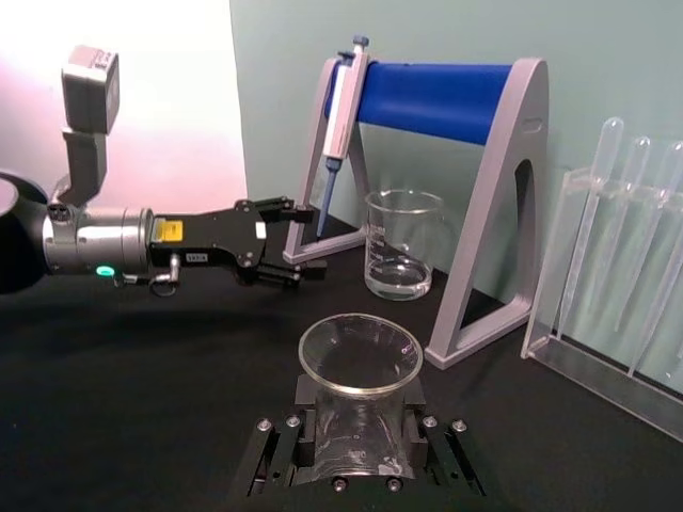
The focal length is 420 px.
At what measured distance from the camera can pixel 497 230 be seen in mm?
498

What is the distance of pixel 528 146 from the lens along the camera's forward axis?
0.356 meters

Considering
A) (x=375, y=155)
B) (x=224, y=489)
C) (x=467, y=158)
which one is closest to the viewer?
(x=224, y=489)

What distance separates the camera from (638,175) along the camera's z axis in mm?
317

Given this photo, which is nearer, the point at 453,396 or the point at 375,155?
the point at 453,396

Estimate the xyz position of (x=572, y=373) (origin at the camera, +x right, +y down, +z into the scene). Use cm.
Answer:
(21.7, 10.9, 38.7)

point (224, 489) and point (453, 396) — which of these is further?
point (453, 396)

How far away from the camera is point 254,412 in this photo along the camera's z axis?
1.135 feet

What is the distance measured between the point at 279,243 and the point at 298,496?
0.580m

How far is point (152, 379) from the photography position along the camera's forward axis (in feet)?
1.247

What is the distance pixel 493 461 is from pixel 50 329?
455 mm

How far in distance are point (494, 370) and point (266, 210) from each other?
26.5 centimetres

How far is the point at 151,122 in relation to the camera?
94.9cm

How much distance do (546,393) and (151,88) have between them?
95.0 cm

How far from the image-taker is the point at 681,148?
0.950ft

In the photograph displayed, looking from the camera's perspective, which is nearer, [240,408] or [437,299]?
[240,408]

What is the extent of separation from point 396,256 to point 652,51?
29.4 centimetres

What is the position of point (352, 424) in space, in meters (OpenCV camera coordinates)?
(0.005, 0.061, 0.151)

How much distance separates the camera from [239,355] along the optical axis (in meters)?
0.412

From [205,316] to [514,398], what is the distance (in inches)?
12.95

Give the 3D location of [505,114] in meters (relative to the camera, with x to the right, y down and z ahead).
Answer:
(0.135, -0.115, 0.338)

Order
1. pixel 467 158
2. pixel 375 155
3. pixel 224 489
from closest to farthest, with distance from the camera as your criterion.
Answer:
1. pixel 224 489
2. pixel 467 158
3. pixel 375 155

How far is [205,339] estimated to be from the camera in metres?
0.436
